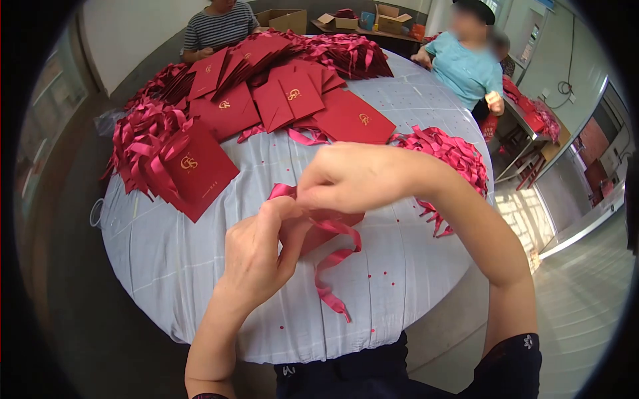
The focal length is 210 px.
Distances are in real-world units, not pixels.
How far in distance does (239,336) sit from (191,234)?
7.81 inches

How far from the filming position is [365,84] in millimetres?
594

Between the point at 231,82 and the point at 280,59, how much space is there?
10.54 inches

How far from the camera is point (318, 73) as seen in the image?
0.443 metres

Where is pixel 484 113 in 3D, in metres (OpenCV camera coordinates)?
(1.532, -0.867, 1.432)

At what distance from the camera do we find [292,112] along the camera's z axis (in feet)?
1.365

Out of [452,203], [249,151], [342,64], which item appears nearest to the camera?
[452,203]

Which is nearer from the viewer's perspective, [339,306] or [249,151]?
[339,306]

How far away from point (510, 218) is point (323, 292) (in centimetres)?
209.1

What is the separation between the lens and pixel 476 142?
1.675 feet

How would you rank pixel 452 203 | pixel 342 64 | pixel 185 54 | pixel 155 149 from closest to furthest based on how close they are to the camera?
pixel 452 203 → pixel 155 149 → pixel 342 64 → pixel 185 54

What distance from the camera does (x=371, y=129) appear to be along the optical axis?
1.414ft

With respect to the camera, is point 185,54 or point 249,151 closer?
point 249,151

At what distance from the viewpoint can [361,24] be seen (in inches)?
75.38

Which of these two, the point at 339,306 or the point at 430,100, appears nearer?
the point at 339,306

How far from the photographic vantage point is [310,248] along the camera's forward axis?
0.320 metres

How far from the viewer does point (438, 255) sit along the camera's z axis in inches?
12.74

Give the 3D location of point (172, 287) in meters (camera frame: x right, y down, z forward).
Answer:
(-0.273, 0.149, 0.259)

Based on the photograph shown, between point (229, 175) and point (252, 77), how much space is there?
302 millimetres

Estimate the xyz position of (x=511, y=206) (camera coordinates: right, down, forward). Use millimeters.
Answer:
(1830, 43, 1436)

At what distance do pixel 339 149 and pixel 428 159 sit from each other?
68 millimetres

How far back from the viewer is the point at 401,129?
472 mm

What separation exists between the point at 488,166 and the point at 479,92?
52.1cm
